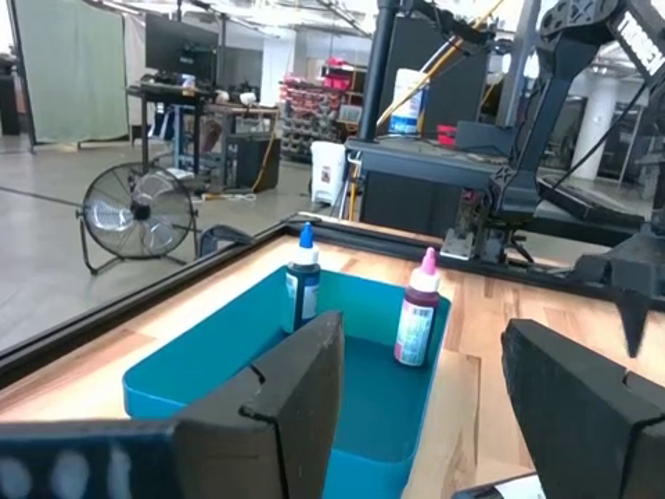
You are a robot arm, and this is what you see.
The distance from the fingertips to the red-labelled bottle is 12.0 inches.
